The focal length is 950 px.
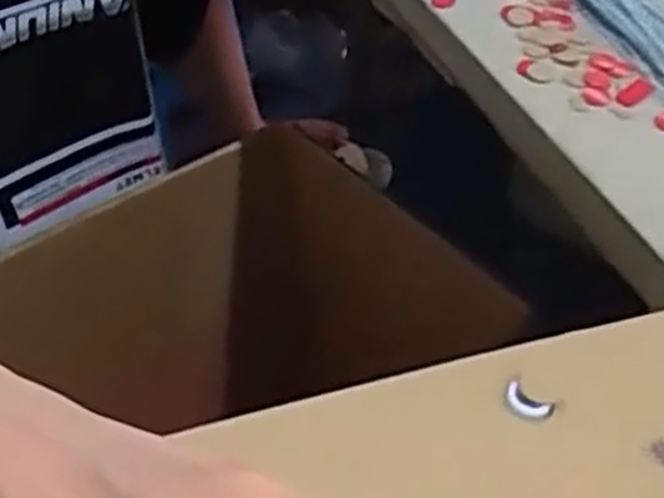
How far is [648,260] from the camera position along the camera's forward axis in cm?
41.3

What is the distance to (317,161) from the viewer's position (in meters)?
0.930

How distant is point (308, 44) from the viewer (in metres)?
1.781

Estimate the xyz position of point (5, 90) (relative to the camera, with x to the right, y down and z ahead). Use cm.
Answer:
(-28.1, -13.6, 79.5)

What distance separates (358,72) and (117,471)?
1.578 m

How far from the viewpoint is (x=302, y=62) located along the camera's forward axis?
1781 millimetres

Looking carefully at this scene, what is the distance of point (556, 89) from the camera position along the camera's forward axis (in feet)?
1.606

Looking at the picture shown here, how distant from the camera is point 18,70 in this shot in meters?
0.793

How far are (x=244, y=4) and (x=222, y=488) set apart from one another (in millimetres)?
1685

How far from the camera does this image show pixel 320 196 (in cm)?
95.7

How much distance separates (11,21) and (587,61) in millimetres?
486

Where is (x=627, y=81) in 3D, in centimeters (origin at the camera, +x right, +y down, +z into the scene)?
(14.5, -8.3, 47.9)

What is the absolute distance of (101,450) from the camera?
21.8 cm

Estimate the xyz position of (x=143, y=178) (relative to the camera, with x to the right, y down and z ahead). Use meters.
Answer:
(-0.185, -0.069, 0.920)

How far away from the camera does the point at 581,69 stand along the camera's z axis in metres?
0.491
